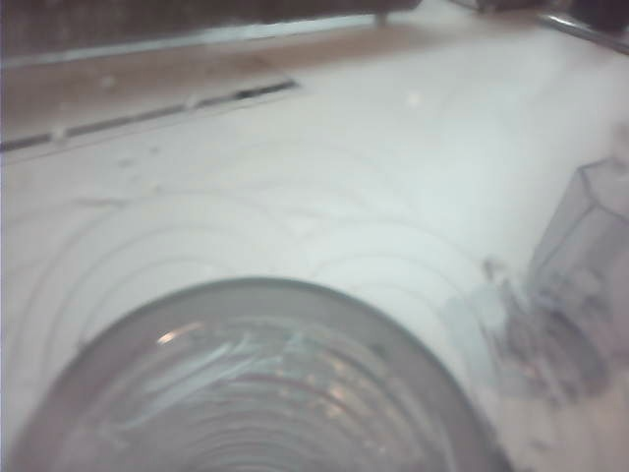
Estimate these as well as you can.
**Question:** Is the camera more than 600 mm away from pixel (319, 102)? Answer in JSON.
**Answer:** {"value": false}

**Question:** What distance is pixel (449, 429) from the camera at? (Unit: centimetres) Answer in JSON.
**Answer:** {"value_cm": 20.7}

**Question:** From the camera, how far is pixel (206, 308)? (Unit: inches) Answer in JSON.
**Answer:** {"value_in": 9.2}

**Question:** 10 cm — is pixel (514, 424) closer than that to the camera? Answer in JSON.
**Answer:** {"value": false}

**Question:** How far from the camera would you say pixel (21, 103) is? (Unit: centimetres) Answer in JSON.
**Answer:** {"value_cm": 36.6}

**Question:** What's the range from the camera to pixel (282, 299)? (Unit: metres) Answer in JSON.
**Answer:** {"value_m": 0.246}

